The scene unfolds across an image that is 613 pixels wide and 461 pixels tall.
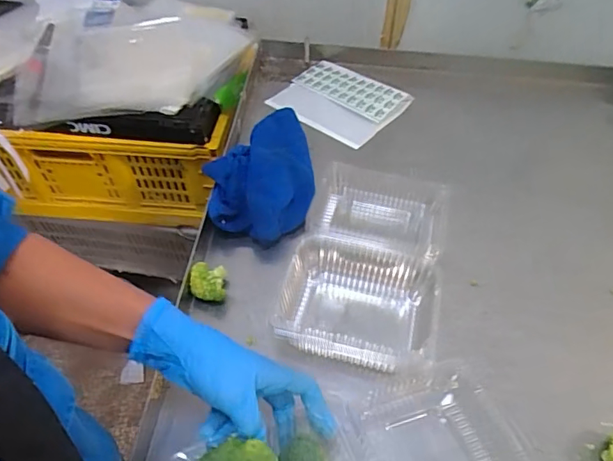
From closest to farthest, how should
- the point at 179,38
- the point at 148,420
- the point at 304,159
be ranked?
the point at 148,420, the point at 304,159, the point at 179,38

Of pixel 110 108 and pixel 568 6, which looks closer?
pixel 110 108

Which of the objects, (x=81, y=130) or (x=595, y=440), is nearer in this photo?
(x=595, y=440)

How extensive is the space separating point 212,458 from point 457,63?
91.4 centimetres

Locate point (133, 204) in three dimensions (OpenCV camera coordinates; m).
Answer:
(-0.356, -0.053, 1.016)

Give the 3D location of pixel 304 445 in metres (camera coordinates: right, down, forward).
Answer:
(-0.002, 0.185, 0.410)

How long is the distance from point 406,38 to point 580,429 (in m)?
0.901

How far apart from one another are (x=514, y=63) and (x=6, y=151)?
3.320 feet

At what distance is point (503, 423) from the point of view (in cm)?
49.2

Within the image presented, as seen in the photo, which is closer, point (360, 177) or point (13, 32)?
point (360, 177)

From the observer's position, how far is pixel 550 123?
3.154 feet

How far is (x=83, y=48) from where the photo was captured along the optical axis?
972mm

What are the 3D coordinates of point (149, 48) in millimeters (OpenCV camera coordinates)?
(-296, -343, 944)

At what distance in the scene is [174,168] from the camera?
92.4 centimetres

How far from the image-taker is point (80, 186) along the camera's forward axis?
99.6 centimetres

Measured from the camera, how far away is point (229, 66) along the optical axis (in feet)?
3.062

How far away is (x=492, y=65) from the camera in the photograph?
0.997 m

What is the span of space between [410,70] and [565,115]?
32.9 cm

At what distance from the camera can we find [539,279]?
63.0 centimetres

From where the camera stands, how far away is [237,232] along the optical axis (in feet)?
2.146

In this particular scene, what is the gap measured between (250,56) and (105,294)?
2.292 feet

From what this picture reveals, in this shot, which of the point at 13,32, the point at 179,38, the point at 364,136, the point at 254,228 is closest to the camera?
the point at 254,228

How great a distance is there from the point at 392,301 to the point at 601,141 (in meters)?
0.645
